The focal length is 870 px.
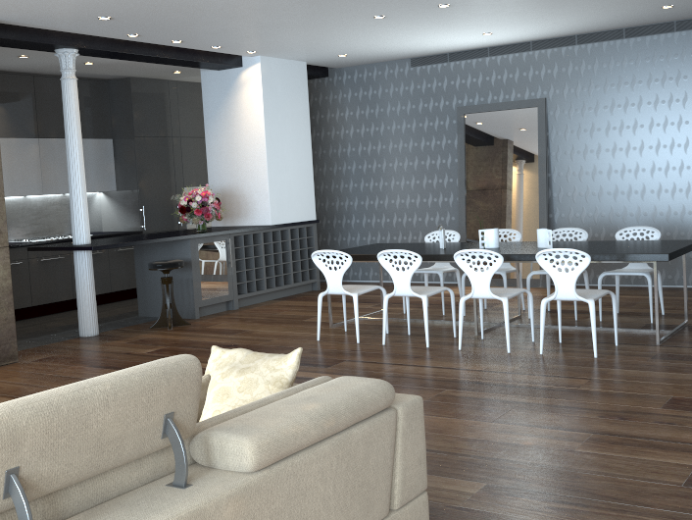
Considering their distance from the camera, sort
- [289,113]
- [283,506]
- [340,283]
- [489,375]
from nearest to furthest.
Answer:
[283,506], [489,375], [340,283], [289,113]

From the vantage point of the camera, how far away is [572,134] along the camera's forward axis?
1028 centimetres

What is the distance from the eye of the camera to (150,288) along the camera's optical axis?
1006cm

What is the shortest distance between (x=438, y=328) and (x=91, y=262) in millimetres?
3618

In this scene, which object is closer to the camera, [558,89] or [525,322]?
[525,322]

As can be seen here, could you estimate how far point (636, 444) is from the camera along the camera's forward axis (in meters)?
4.40

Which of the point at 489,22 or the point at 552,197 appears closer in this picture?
the point at 489,22

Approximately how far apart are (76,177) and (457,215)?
15.8 feet

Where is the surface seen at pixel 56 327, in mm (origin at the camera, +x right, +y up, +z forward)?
(-3194, -738, 9785)

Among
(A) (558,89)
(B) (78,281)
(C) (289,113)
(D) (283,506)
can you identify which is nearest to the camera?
(D) (283,506)

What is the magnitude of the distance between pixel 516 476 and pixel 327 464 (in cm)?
155

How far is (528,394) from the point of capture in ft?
18.1

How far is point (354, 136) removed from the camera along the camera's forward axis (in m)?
12.1

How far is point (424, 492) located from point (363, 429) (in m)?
0.55

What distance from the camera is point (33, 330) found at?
9673mm

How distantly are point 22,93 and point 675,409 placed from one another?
8.89 m

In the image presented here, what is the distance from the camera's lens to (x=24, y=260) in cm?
1050

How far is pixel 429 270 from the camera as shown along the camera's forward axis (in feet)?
29.5

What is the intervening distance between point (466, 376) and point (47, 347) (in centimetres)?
437

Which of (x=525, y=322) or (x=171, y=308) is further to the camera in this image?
(x=171, y=308)

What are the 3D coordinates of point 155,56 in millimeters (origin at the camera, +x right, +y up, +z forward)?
(-2075, 2219, 9519)

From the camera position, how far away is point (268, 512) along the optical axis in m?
2.59

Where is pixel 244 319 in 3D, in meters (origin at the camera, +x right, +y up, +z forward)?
(-1.09, -0.64, 9.46)
